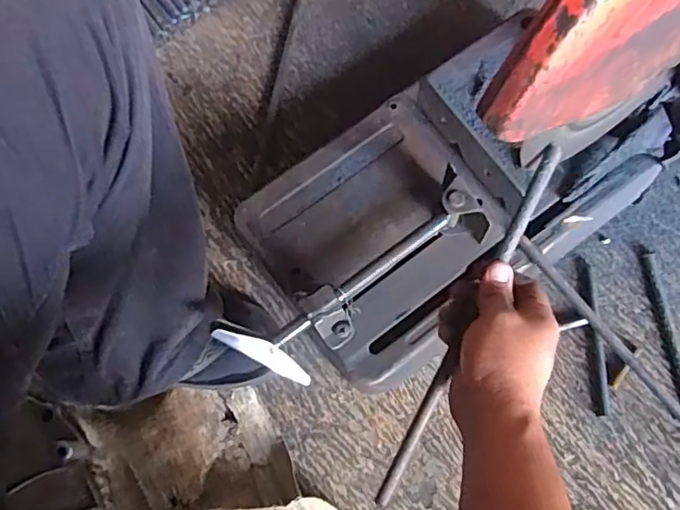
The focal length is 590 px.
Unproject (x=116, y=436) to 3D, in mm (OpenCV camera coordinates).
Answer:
(-242, 201, 658)

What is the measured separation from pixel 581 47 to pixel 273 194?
1.476 feet

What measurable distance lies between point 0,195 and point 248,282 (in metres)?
0.374

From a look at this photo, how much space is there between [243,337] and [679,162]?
56.8cm

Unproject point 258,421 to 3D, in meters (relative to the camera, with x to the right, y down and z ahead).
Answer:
(-0.090, 0.188, 0.656)

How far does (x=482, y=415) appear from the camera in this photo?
352 millimetres

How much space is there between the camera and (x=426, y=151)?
2.201ft

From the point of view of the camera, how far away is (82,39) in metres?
0.342

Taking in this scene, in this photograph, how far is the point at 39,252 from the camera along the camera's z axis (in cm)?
37.5

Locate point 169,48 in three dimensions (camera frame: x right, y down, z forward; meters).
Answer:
(-0.215, -0.262, 0.820)

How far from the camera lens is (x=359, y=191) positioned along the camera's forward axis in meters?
0.669

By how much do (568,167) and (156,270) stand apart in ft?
1.429

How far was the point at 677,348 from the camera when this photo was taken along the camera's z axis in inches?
25.13

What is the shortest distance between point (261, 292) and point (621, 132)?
44.1cm

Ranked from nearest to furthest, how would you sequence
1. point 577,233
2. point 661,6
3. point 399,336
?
point 661,6 → point 399,336 → point 577,233

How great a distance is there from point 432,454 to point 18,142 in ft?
1.587

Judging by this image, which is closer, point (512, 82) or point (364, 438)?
point (512, 82)

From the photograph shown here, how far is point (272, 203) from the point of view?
2.205 feet

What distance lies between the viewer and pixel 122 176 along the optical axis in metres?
0.410

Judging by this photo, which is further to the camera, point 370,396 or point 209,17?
point 209,17

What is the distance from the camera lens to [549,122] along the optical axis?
303 millimetres

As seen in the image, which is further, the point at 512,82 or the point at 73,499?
the point at 73,499

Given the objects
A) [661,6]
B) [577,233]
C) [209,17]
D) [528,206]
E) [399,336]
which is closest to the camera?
[661,6]
